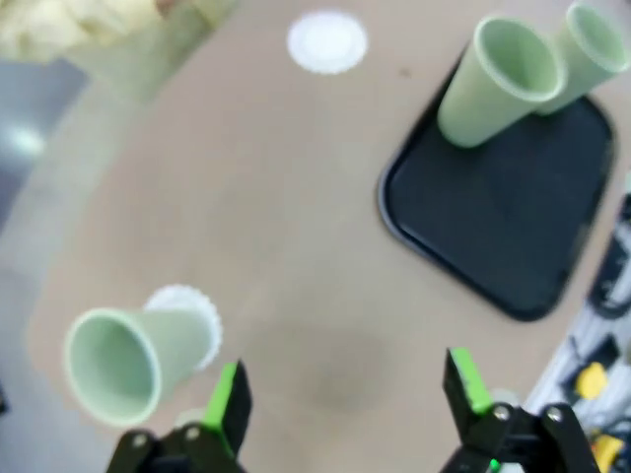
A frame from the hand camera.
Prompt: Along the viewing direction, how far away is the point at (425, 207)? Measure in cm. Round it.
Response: 38 cm

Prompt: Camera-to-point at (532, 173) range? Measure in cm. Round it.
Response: 38 cm

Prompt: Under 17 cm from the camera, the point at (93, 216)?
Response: no

